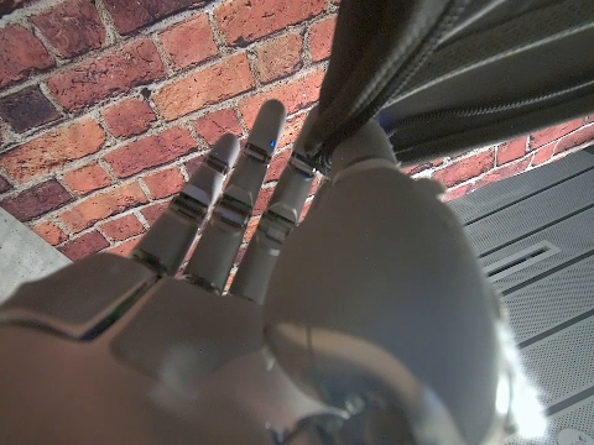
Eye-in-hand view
Measured from the camera, is the surface at (540, 398) farther than the surface at (159, 129)?
A: Yes
B: No
A
From the camera, how far is the surface at (34, 245)?
A: 0.314 m
B: 0.649 m
B
Pick the nearer of the surface at (135, 115) and the surface at (524, 330).
A: the surface at (135, 115)
B: the surface at (524, 330)
A
Give me the depth of the surface at (553, 288).
A: 0.617 m
B: 1.291 m
B
What's the distance to the surface at (81, 163) from the camera position?
A: 0.090 m
B: 0.284 m
C: 0.160 m
D: 0.505 m
D
How far would I have to move to get from the surface at (81, 163) to the surface at (135, 115) in a straight line?
A: 0.149 m
B: 0.076 m
C: 0.292 m
A
How far is the surface at (553, 288) away from the surface at (524, 330)?
A: 0.244 m
B: 0.121 m
A
